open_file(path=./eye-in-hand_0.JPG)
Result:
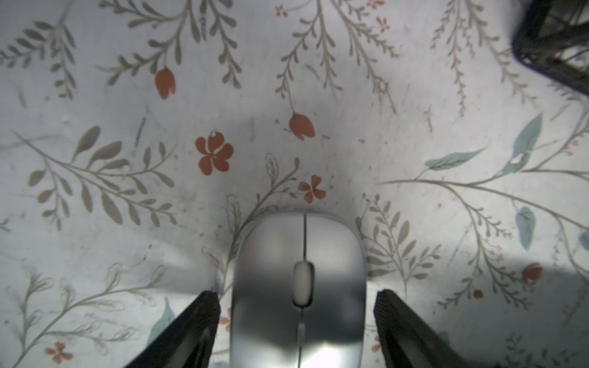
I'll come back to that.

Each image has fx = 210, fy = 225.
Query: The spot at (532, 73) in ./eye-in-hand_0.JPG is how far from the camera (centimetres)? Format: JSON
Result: {"answer_cm": 9.1}
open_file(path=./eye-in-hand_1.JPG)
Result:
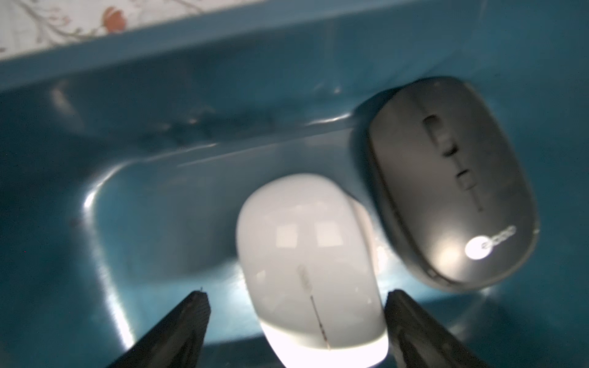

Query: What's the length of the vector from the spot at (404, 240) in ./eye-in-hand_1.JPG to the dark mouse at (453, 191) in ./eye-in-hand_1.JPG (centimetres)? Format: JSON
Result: {"answer_cm": 2.7}
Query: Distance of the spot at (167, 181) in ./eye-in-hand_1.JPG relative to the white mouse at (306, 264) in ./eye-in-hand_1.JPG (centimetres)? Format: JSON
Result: {"answer_cm": 8.1}
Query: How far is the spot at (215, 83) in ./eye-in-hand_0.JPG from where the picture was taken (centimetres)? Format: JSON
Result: {"answer_cm": 8.3}
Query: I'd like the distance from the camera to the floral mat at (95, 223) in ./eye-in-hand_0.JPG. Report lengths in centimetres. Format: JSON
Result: {"answer_cm": 9.2}
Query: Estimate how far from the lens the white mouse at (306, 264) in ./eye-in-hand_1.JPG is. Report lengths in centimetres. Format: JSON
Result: {"answer_cm": 8.2}
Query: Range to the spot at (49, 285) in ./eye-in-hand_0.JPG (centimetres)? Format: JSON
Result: {"answer_cm": 9.6}
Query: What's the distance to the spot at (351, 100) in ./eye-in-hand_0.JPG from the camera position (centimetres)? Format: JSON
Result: {"answer_cm": 8.8}
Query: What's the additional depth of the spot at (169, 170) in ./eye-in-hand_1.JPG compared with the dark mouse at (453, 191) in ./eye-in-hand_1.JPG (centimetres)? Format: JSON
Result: {"answer_cm": 2.1}
